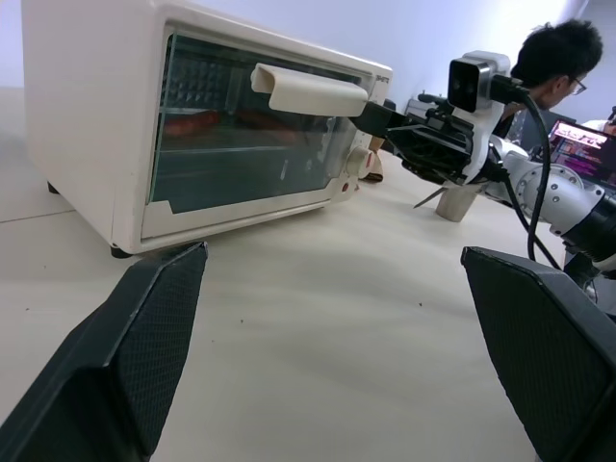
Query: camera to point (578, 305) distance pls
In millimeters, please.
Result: Roughly 66 mm from the viewpoint.
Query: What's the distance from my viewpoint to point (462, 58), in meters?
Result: Depth: 0.315 m.
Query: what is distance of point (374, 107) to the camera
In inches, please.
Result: Roughly 14.4 in from the viewpoint.
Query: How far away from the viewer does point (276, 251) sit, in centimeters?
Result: Roughly 37.1 cm from the viewpoint.
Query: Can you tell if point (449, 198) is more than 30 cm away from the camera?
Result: yes
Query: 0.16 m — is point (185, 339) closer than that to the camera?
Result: yes
